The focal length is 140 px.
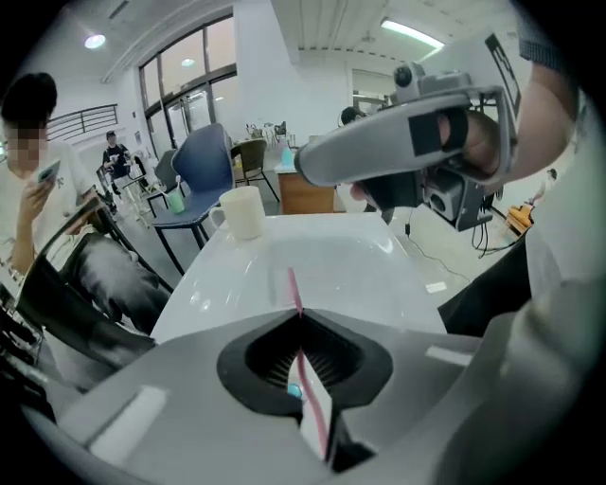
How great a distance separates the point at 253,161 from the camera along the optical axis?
119.2 centimetres

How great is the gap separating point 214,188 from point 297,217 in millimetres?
758

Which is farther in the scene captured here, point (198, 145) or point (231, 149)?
point (231, 149)

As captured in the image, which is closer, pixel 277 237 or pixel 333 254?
pixel 333 254

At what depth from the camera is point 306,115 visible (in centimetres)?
258.5

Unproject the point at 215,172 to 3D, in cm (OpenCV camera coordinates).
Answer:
(-51.5, -41.2, 75.1)

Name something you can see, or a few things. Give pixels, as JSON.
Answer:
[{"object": "thin pink toothbrush", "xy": [294, 289]}]

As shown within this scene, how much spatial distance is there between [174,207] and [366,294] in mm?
844

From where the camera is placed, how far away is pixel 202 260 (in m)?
0.253

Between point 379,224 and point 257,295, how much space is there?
303 millimetres

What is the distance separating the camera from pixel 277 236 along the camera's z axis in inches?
12.16

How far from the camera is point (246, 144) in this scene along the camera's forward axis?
1.015 metres

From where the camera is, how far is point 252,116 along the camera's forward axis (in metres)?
2.569

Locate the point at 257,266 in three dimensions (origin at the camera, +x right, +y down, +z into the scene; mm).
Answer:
(-78, 48, 250)

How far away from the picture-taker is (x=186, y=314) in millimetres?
170

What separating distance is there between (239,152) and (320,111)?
9.123 ft

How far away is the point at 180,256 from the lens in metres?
1.151

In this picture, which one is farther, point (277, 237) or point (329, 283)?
point (277, 237)
